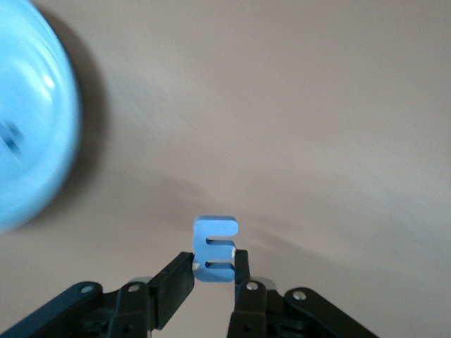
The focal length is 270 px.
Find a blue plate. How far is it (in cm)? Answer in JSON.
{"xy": [39, 102], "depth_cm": 22.1}
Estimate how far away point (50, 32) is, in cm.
19.4
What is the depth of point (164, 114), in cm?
21.9
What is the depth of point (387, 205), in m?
0.208
